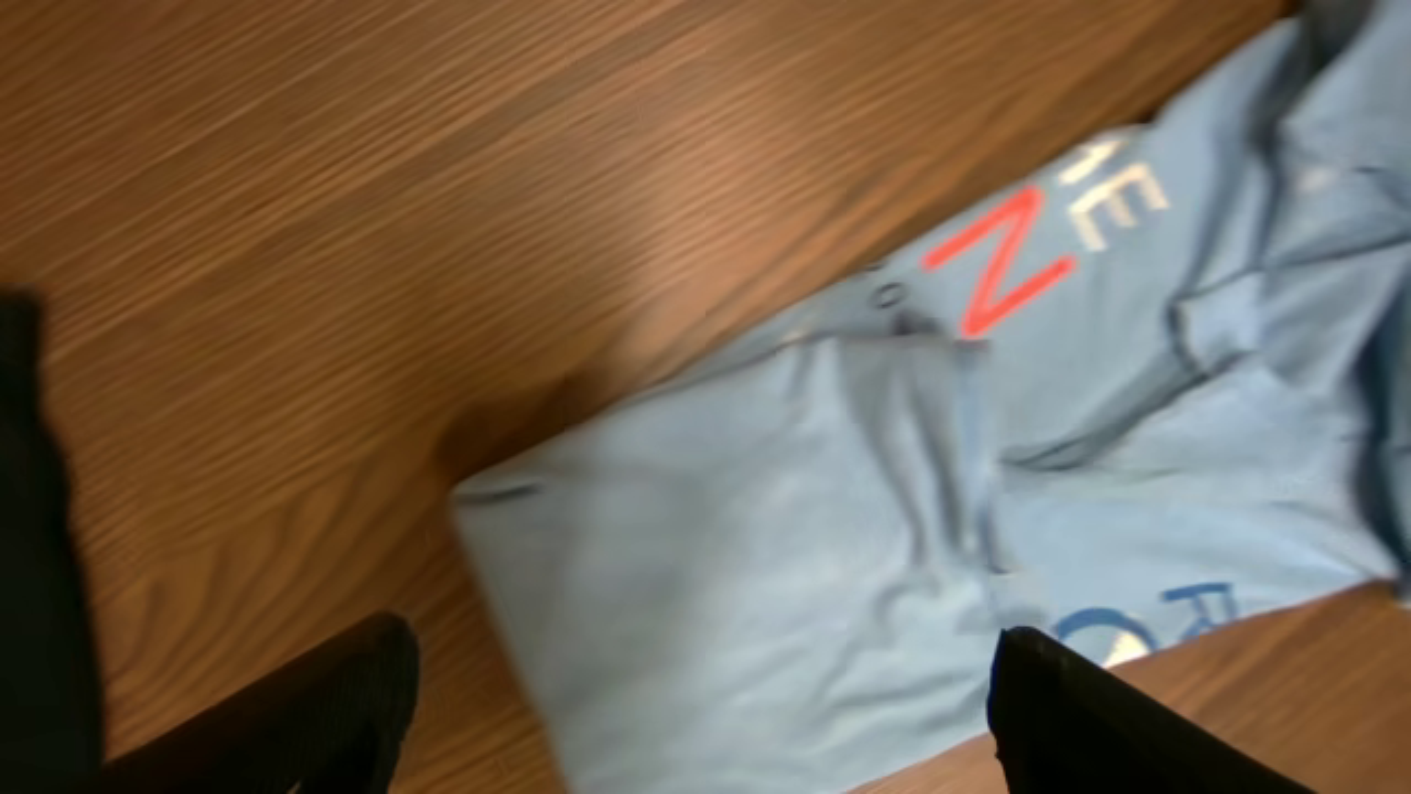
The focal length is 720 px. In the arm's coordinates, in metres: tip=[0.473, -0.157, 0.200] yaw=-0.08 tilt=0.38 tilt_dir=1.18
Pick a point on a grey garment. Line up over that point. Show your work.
Grey garment: pixel (766, 550)
Where the gripper would land: (644, 431)
Error right in the image ≈ 0.051 m
Error up in the image ≈ -0.052 m
Image right, in the arm's axes = (cos(yaw), sin(yaw)) = (cos(-0.08), sin(-0.08)) = (0.997, -0.080)
Image up, in the arm's axes = (-sin(yaw), cos(yaw)) = (0.080, 0.997)
Move = error right × image right + error up × image up = 0.051 × (0.997, -0.080) + (-0.052) × (0.080, 0.997) = (0.047, -0.056) m
Goal = tip + move = (0.473, -0.157) + (0.047, -0.056) = (0.520, -0.213) m
Length of the move = √(0.047² + (-0.056)²) = 0.073 m
Lined up to begin with (within 0.02 m)? 0.073 ≥ 0.02, so no
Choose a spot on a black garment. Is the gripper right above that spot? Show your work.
Black garment: pixel (51, 695)
Where the gripper would land: (644, 431)
Error right in the image ≈ -0.229 m
Error up in the image ≈ -0.100 m
Image right, in the arm's axes = (cos(yaw), sin(yaw)) = (cos(-0.08), sin(-0.08)) = (0.997, -0.080)
Image up, in the arm's axes = (-sin(yaw), cos(yaw)) = (0.080, 0.997)
Move = error right × image right + error up × image up = -0.229 × (0.997, -0.080) + (-0.100) × (0.080, 0.997) = (-0.236, -0.081) m
Goal = tip + move = (0.473, -0.157) + (-0.236, -0.081) = (0.237, -0.238) m
Length of the move = √((-0.236)² + (-0.081)²) = 0.250 m
Lined up (within 0.02 m)? 0.250 ≥ 0.02, so no
